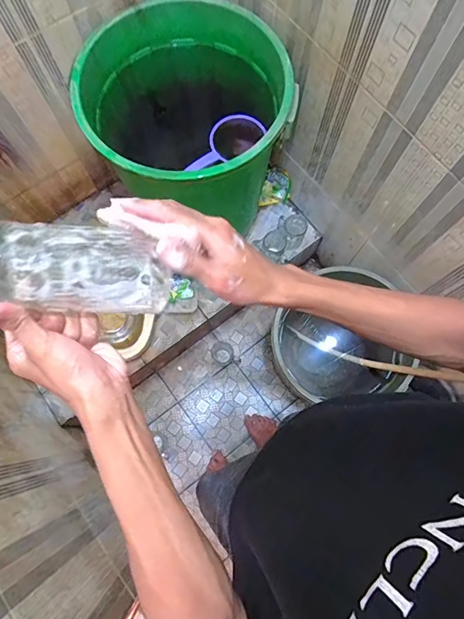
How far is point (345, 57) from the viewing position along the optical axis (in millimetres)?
845

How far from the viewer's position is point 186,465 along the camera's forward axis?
4.572 ft

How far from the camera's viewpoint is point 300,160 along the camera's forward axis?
1.230m

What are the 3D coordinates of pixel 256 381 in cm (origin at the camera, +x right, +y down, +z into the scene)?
(9.0, 26.3, 146.9)

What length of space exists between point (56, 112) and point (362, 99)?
0.793 m

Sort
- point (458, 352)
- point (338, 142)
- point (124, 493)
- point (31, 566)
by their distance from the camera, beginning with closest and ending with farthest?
point (124, 493) → point (458, 352) → point (31, 566) → point (338, 142)

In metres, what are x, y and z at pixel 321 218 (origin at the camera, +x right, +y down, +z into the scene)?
(0.300, -0.303, 1.336)

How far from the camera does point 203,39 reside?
1030 millimetres

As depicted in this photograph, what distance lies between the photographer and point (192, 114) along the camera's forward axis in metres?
1.348

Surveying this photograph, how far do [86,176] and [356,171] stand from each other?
0.875 metres

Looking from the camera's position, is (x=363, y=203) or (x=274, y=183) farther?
(x=274, y=183)

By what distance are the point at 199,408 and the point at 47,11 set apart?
1.184 metres

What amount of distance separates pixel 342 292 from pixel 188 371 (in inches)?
44.63

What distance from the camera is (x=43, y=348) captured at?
312 millimetres

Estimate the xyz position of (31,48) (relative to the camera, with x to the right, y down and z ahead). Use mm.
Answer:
(-455, -593, 917)

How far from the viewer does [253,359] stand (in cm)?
146.5

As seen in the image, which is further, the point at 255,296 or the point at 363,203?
the point at 363,203

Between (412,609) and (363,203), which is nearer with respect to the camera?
(412,609)

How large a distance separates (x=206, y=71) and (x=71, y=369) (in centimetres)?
120.8

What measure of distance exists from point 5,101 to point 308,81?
739mm

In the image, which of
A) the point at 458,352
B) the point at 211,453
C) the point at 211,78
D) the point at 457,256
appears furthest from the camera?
the point at 211,453

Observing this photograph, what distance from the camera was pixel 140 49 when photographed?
1016 mm

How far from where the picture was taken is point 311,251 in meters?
1.484
